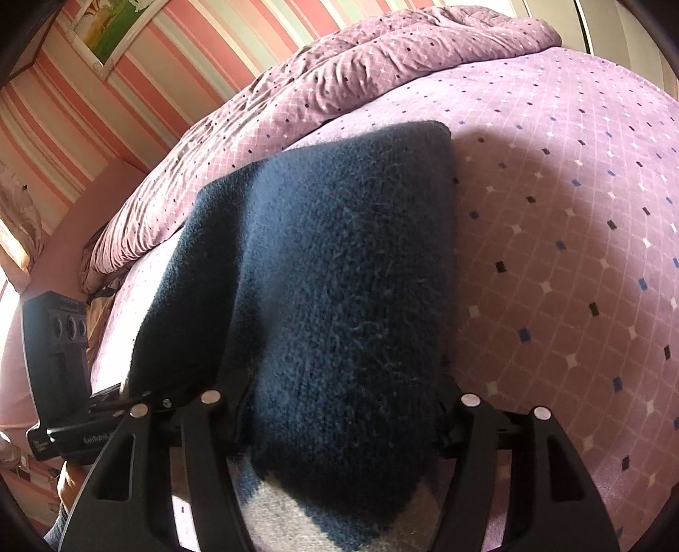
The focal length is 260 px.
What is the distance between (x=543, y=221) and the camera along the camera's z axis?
0.145 m

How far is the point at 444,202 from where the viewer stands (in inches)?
4.70

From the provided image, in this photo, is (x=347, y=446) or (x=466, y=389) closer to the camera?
(x=347, y=446)

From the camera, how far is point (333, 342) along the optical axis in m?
0.080

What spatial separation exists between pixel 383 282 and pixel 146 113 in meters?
1.921

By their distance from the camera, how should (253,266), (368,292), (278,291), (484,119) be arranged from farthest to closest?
(484,119)
(253,266)
(278,291)
(368,292)

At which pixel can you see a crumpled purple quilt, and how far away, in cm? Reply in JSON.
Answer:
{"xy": [382, 72], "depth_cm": 40.4}

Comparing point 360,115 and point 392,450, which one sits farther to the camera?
point 360,115

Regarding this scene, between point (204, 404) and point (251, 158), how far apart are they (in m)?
0.553

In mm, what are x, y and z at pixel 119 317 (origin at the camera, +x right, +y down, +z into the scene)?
(-717, 123, 619)

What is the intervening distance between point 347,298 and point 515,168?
0.208 m

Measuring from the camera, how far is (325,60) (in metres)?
0.444

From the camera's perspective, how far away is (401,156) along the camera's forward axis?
0.409 ft

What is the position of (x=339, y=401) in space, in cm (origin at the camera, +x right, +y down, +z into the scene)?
(0.0, 3.5, 6.9)

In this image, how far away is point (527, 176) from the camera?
0.169m

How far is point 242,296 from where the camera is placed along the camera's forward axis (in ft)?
0.420

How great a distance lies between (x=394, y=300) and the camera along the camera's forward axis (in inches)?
3.22

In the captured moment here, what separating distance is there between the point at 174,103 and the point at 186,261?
164.9 cm
